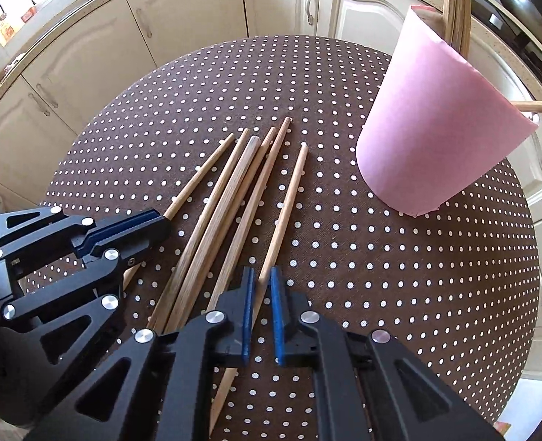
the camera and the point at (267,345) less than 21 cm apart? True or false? True
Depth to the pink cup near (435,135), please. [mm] 74 mm
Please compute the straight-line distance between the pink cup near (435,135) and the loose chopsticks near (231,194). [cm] 11.3 cm
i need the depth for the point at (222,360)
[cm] 6.5 cm
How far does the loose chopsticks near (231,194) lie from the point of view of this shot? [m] 0.133 m
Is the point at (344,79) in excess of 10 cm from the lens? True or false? True
